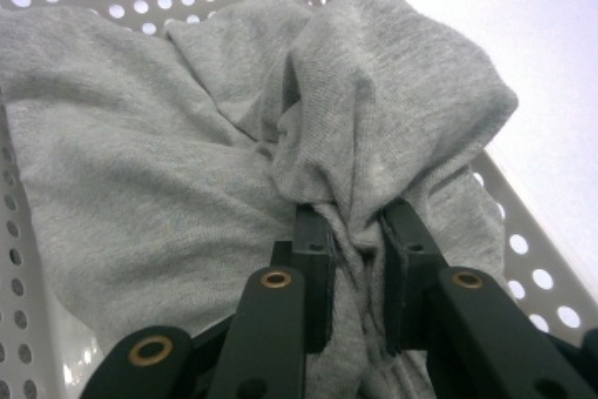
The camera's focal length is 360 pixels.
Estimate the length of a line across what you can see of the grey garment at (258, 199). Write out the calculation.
True size ~ 17.2 cm
Endpoints: (29, 199), (492, 199)
Size in the image = 492 - 29 = 463 px
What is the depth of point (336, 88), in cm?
9.2
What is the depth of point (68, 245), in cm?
12.2
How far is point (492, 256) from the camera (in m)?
0.113
